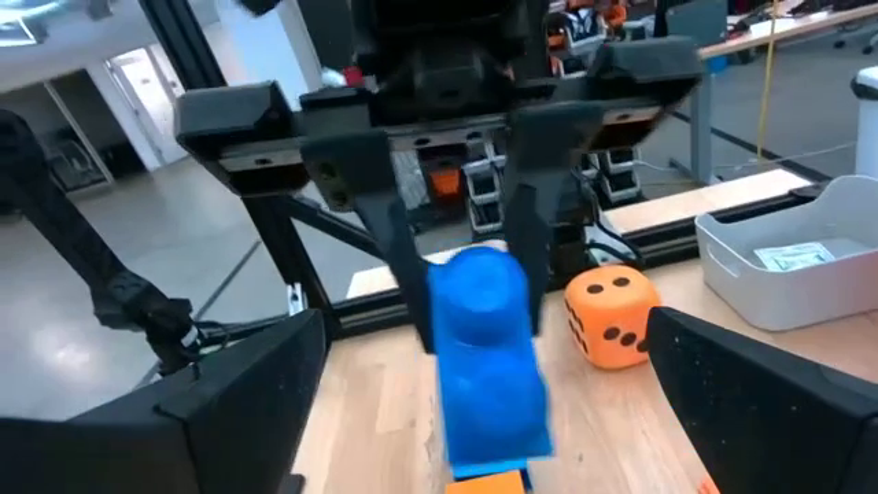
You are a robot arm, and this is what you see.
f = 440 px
Judging by the picture, is the gripper right of the orange die or left of it?
left
So to get the brick at 483,360 to the orange die, are we moving it closer to the camera or farther from the camera?
farther
Is the gripper aligned with the brick at 483,360 to within 0.04 m? (Y/N)
Y
